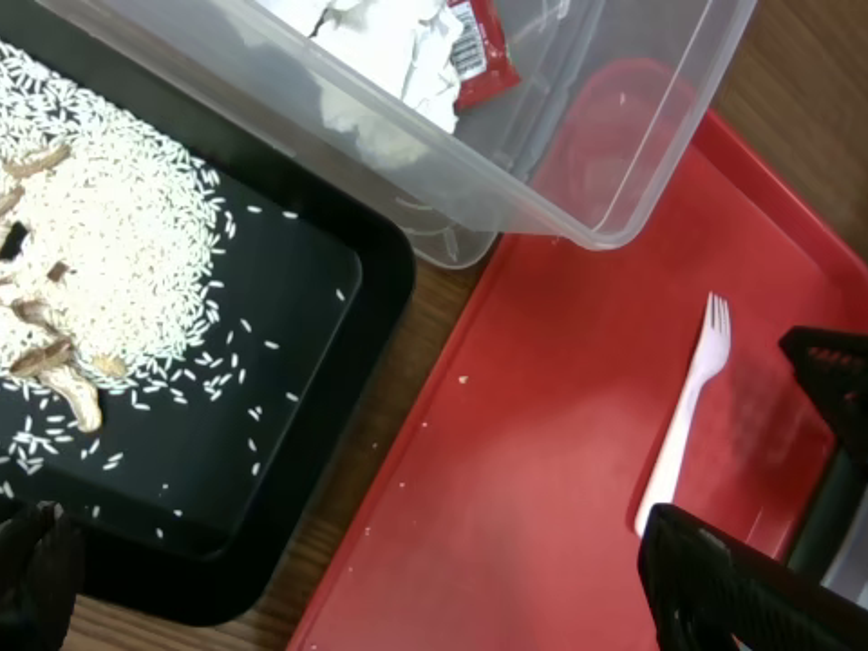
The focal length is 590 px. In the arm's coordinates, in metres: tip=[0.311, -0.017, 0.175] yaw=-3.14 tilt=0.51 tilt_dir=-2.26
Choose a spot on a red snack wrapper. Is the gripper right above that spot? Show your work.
Red snack wrapper: pixel (487, 71)
Spot straight below the gripper: (223, 373)
Gap right in the image ~ 0.124 m
Gap up in the image ~ 0.147 m
Image right, in the arm's axes = (cos(yaw), sin(yaw)) = (cos(-3.14), sin(-3.14)) = (-1.000, -0.002)
Image up, in the arm's axes = (-sin(yaw), cos(yaw)) = (0.002, -1.000)
Move = gap right * image right + gap up * image up = 0.124 * (-1.000, -0.002) + 0.147 * (0.002, -1.000) = (-0.124, -0.147) m
Target = tip + move = (0.311, -0.017) + (-0.124, -0.147) = (0.187, -0.164) m
Length of the move = sqrt((-0.124)**2 + (-0.147)**2) = 0.192 m
Lined up (within 0.02 m)? 0.192 >= 0.02, so no
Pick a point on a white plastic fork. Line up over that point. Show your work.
White plastic fork: pixel (711, 353)
Spot straight below the gripper: (223, 373)
Gap right in the image ~ 0.301 m
Gap up in the image ~ 0.002 m
Image right, in the arm's axes = (cos(yaw), sin(yaw)) = (cos(-3.14), sin(-3.14)) = (-1.000, -0.002)
Image up, in the arm's axes = (-sin(yaw), cos(yaw)) = (0.002, -1.000)
Move = gap right * image right + gap up * image up = 0.301 * (-1.000, -0.002) + 0.002 * (0.002, -1.000) = (-0.301, -0.003) m
Target = tip + move = (0.311, -0.017) + (-0.301, -0.003) = (0.010, -0.020) m
Length of the move = sqrt((-0.301)**2 + (-0.003)**2) = 0.301 m
Already lined up (within 0.02 m)? 0.301 >= 0.02, so no
